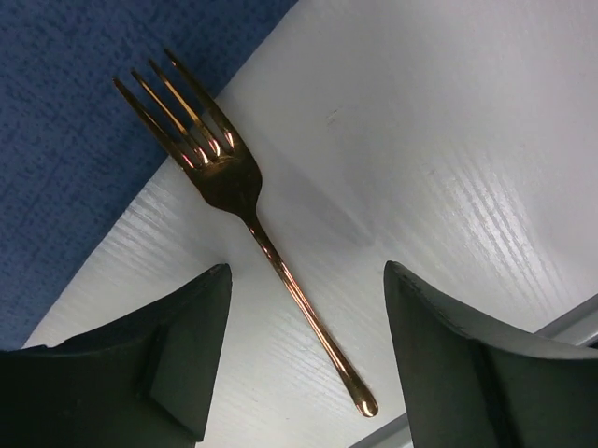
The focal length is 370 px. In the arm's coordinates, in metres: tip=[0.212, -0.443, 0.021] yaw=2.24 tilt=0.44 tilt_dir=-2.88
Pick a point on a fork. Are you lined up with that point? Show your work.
Fork: pixel (219, 163)
Where the gripper would land: (304, 265)
Offset right in the image ≈ -0.030 m
Offset up in the image ≈ 0.047 m
Image right, in the arm's axes = (cos(yaw), sin(yaw)) = (cos(2.24), sin(2.24)) = (-0.620, 0.784)
Image up, in the arm's axes = (-sin(yaw), cos(yaw)) = (-0.784, -0.620)
Move = offset right × image right + offset up × image up = -0.030 × (-0.620, 0.784) + 0.047 × (-0.784, -0.620) = (-0.018, -0.053) m
Goal = tip + move = (0.212, -0.443) + (-0.018, -0.053) = (0.194, -0.496) m
Length of the move = √((-0.018)² + (-0.053)²) = 0.056 m
Lined up (within 0.02 m)? 0.056 ≥ 0.02, so no
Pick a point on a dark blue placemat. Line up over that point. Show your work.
Dark blue placemat: pixel (78, 154)
Where the gripper would land: (304, 265)
Offset right in the image ≈ -0.074 m
Offset up in the image ≈ 0.053 m
Image right, in the arm's axes = (cos(yaw), sin(yaw)) = (cos(2.24), sin(2.24)) = (-0.620, 0.784)
Image up, in the arm's axes = (-sin(yaw), cos(yaw)) = (-0.784, -0.620)
Move = offset right × image right + offset up × image up = -0.074 × (-0.620, 0.784) + 0.053 × (-0.784, -0.620) = (0.004, -0.091) m
Goal = tip + move = (0.212, -0.443) + (0.004, -0.091) = (0.216, -0.534) m
Length of the move = √(0.004² + (-0.091)²) = 0.091 m
Lined up before the move (within 0.02 m)? 0.091 ≥ 0.02, so no
